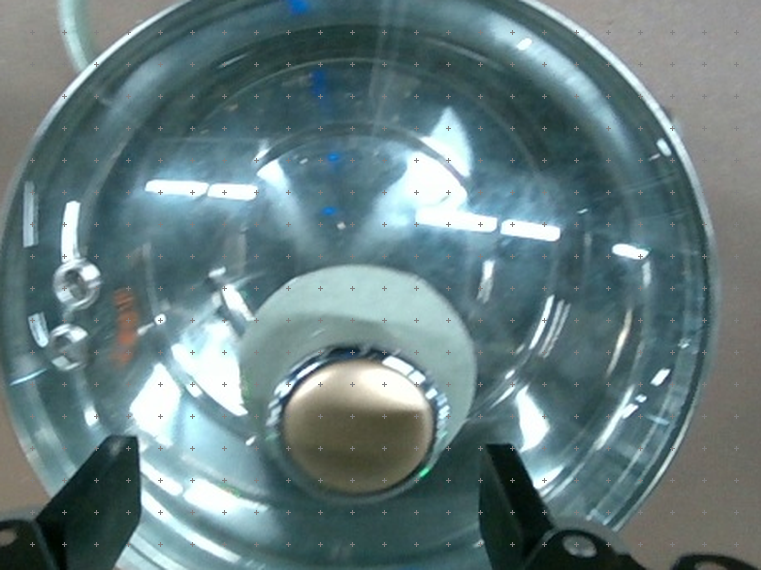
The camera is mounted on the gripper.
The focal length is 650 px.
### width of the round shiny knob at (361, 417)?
3.5 cm

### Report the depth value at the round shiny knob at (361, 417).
15.5 cm

